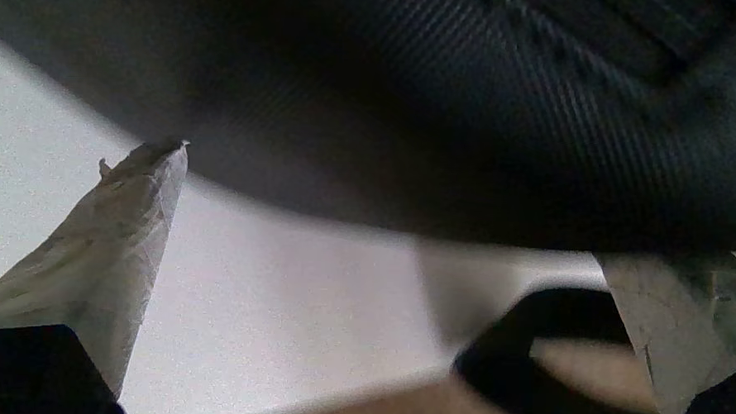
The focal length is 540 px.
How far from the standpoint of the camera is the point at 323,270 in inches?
9.14

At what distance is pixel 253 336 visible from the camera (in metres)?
0.219

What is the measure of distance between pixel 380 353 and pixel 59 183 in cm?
14.7

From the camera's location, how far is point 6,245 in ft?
0.626

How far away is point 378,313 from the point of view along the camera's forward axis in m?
0.239

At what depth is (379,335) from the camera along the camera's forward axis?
238 mm

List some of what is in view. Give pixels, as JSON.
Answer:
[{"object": "bag", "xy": [465, 43]}]

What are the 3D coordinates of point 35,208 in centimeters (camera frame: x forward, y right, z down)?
(19.5, -12.5, 0.1)

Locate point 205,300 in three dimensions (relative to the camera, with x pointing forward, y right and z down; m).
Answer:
(0.215, -0.066, 0.037)

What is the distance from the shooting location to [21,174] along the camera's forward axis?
0.634ft

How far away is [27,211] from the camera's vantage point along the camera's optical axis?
194mm

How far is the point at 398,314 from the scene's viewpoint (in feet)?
0.796

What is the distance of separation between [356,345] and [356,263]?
35 millimetres

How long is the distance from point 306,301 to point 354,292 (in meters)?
0.022

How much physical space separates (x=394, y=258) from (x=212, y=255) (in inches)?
3.13
